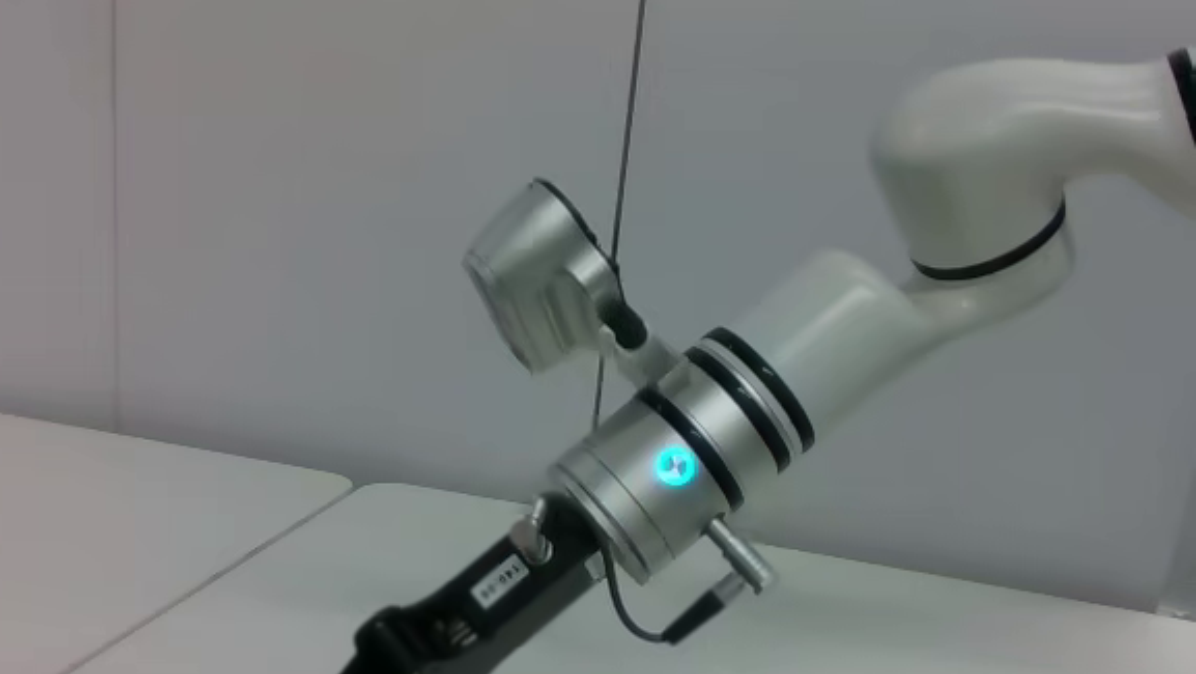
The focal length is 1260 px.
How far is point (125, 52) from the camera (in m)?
0.897
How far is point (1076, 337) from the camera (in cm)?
80.4
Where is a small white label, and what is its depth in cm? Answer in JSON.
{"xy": [513, 569], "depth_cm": 47.7}
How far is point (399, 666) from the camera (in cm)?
46.5
